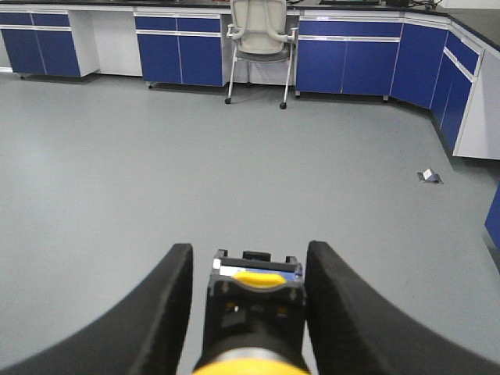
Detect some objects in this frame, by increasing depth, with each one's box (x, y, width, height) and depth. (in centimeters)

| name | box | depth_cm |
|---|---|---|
| blue cabinet | [430, 32, 50, 120] | 233.1 |
| blue cabinet | [391, 23, 57, 86] | 289.9 |
| beige office chair | [225, 0, 72, 109] | 300.1 |
| blue cabinet | [296, 17, 106, 78] | 318.1 |
| blue cabinet | [134, 12, 91, 74] | 345.3 |
| blue cabinet | [0, 11, 98, 66] | 368.7 |

